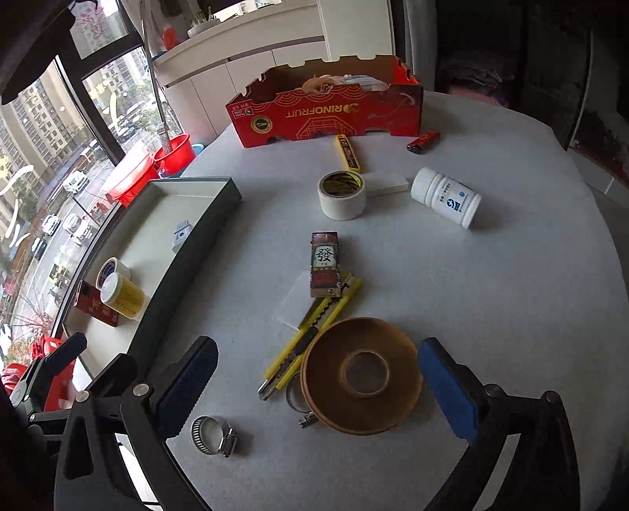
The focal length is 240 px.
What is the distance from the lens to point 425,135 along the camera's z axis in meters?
0.289

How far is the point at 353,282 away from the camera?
0.197 metres

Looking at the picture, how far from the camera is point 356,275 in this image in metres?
0.208

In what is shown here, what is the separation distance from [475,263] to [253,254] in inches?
8.54

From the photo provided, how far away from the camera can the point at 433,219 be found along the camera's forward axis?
0.224 metres

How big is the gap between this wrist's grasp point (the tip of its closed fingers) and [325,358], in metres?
0.036

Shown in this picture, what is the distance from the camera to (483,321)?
16.5 centimetres

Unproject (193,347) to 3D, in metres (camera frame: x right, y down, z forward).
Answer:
(-0.054, 0.034, 0.092)

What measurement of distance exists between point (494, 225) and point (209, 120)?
5.374 feet

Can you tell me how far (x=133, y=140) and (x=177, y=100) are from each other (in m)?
0.399

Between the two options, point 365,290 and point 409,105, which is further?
point 409,105

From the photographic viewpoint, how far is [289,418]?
0.513 ft

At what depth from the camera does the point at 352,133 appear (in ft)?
1.060

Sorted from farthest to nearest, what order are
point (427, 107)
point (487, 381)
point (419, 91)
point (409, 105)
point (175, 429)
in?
1. point (427, 107)
2. point (409, 105)
3. point (419, 91)
4. point (487, 381)
5. point (175, 429)

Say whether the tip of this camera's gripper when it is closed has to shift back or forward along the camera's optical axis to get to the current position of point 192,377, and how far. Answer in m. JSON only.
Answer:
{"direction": "back", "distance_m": 0.048}

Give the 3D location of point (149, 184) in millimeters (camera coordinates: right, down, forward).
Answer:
(-289, -145, 325)

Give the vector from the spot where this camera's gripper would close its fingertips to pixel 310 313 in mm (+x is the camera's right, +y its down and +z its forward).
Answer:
(-7, -2, 60)

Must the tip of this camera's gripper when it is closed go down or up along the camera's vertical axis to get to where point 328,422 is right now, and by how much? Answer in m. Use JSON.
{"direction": "down", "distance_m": 0.057}

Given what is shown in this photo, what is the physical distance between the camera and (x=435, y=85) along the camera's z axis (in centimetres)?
64.3

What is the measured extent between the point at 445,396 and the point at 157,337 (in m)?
0.247

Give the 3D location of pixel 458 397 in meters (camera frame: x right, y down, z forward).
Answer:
(0.051, 0.046, 0.067)

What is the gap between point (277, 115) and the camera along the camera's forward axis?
1.001 feet

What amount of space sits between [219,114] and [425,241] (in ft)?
4.986

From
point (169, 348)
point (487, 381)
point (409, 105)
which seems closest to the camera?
point (487, 381)

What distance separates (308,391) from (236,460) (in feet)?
0.316

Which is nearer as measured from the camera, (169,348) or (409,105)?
(169,348)

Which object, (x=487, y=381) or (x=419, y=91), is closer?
(x=487, y=381)
